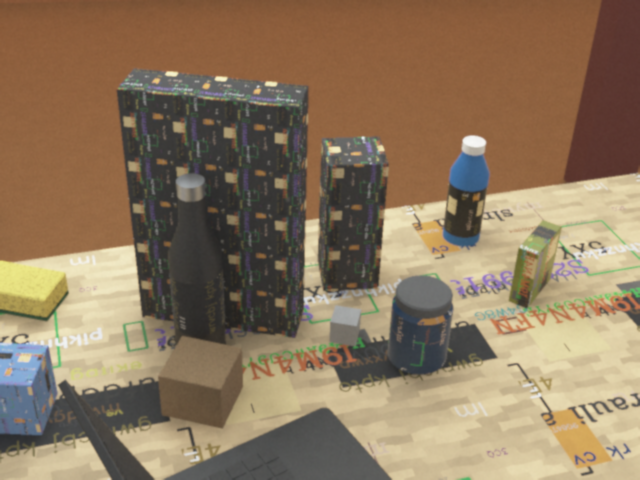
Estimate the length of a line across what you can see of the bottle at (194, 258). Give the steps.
Real size ≈ 5.8 cm
Edges: (168, 260), (221, 258)
Size in pixels = √((221 - 168)² + (260 - 258)²) = 53 px
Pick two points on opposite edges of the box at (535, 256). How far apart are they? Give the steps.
Real size ≈ 11.5 cm
Edges: (524, 307), (544, 220)
Size in pixels = √((544 - 524)² + (307 - 220)²) = 89 px
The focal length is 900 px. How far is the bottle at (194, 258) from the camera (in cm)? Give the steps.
Depth = focal length × real size / size in pixels = 900 × 5.8 / 53 = 98.5 cm
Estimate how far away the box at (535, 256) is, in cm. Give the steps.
Depth = focal length × real size / size in pixels = 900 × 11.5 / 89 = 116.3 cm
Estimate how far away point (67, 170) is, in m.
2.988
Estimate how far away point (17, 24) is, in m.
4.013
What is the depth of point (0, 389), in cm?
91.7
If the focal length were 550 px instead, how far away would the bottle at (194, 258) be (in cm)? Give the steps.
Depth = focal length × real size / size in pixels = 550 × 5.8 / 53 = 60.2 cm
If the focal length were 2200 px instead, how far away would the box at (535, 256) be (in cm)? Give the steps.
Depth = focal length × real size / size in pixels = 2200 × 11.5 / 89 = 284.3 cm
